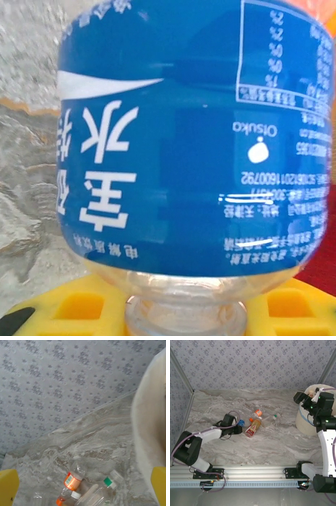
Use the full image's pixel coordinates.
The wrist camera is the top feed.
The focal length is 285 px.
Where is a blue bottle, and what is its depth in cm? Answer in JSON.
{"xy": [191, 144], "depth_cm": 5.2}
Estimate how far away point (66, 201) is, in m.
0.065
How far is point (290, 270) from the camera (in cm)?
6.0
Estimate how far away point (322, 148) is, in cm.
6.6
